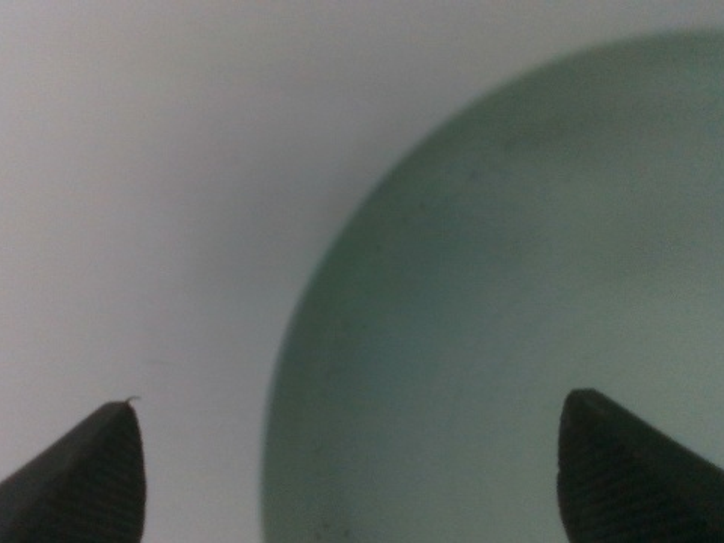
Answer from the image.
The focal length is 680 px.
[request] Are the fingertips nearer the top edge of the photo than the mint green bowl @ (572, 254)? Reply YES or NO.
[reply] NO.
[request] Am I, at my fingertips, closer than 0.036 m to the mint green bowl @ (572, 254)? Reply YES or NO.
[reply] NO.
